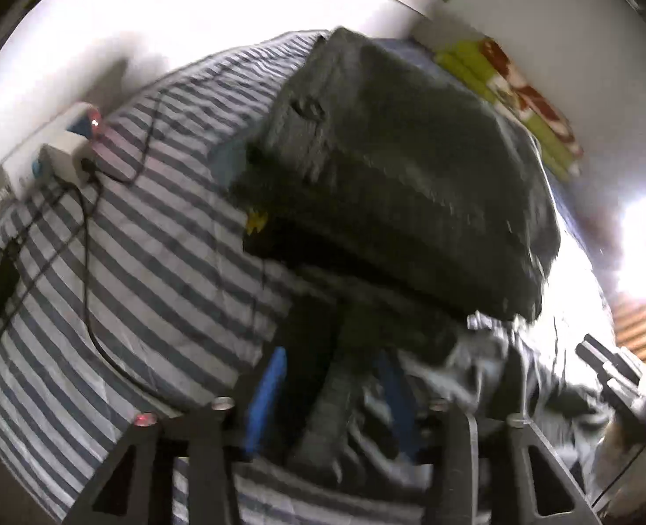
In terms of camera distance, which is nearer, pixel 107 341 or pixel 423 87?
pixel 107 341

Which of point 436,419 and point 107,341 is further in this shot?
point 107,341

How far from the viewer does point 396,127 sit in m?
0.177

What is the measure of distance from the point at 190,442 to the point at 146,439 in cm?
1.5

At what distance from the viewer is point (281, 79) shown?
34.8 centimetres

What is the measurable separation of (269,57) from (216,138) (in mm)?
276

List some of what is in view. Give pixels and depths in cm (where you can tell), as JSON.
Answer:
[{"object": "dark pants", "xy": [330, 403], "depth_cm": 16.6}, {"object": "power strip", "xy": [45, 157]}]

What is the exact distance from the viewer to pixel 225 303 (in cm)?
17.6

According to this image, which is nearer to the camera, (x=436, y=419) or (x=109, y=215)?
(x=436, y=419)

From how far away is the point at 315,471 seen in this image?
0.140 metres

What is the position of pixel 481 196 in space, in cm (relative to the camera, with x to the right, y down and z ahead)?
(11.7, -5.1, 17.2)

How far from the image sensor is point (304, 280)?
0.205 m

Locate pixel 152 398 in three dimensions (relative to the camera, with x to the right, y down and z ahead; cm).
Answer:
(-10.9, 8.3, 13.0)

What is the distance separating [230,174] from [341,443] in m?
0.236

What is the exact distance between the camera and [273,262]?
202 mm

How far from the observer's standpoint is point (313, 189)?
0.158m

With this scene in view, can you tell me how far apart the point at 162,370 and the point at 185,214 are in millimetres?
120

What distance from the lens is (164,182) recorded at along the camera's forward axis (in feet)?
0.658
